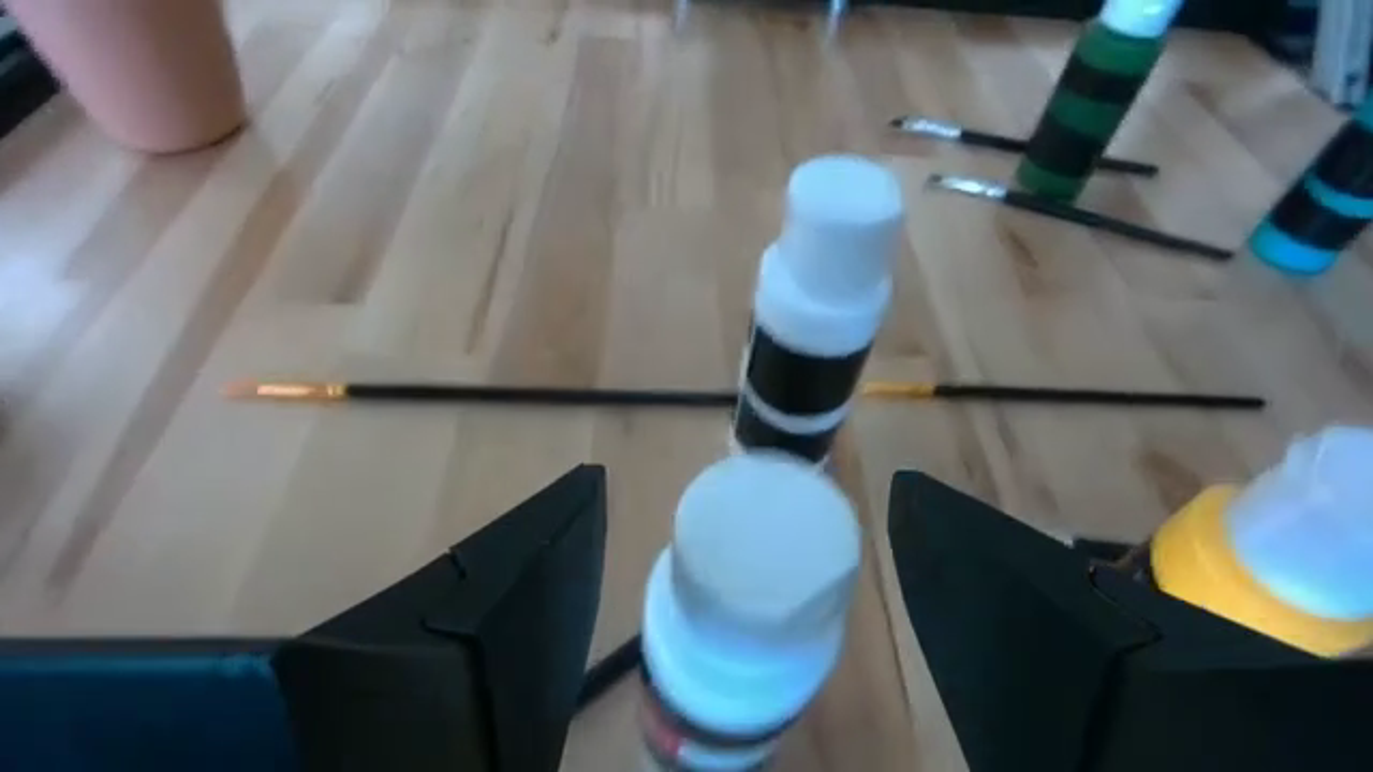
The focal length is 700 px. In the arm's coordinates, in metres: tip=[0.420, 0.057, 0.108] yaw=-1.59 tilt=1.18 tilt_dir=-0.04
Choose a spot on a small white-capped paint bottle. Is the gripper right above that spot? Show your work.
Small white-capped paint bottle: at (749, 601)
Going straight down, the gripper lands at: (755, 512)
Gap right in the image ≈ -0.003 m
Gap up in the image ≈ -0.019 m
Image right, in the arm's axes = (cos(yaw), sin(yaw)) = (cos(-1.59), sin(-1.59)) = (-0.019, -1.000)
Image up, in the arm's axes = (-sin(yaw), cos(yaw)) = (1.000, -0.019)
Move = gap right × image right + gap up × image up = -0.003 × (-0.019, -1.000) + (-0.019) × (1.000, -0.019) = (-0.019, 0.003) m
New position = tip + move = (0.420, 0.057) + (-0.019, 0.003) = (0.401, 0.060) m
Distance to move = √((-0.019)² + 0.003²) = 0.019 m
Lined up (within 0.02 m)? 0.019 < 0.02, so yes
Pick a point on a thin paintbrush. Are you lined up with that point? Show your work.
Thin paintbrush: at (539, 395)
Going straight down, the gripper lands at: (755, 512)
Gap right in the image ≈ -0.059 m
Gap up in the image ≈ 0.105 m
Image right, in the arm's axes = (cos(yaw), sin(yaw)) = (cos(-1.59), sin(-1.59)) = (-0.019, -1.000)
Image up, in the arm's axes = (-sin(yaw), cos(yaw)) = (1.000, -0.019)
Move = gap right × image right + gap up × image up = -0.059 × (-0.019, -1.000) + 0.105 × (1.000, -0.019) = (0.106, 0.057) m
New position = tip + move = (0.420, 0.057) + (0.106, 0.057) = (0.526, 0.114) m
Distance to move = √(0.106² + 0.057²) = 0.120 m
Lined up (within 0.02 m)? 0.120 ≥ 0.02, so no
